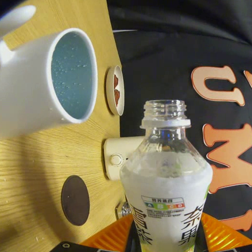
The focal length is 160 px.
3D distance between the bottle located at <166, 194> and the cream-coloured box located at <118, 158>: 27.9 cm
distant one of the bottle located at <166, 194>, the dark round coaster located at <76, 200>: The dark round coaster
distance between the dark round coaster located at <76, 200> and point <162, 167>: 19.8 cm
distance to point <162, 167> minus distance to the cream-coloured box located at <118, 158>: -26.7 cm
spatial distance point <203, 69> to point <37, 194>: 86.7 cm
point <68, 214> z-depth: 18.0 cm
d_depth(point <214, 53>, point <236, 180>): 22.4 cm
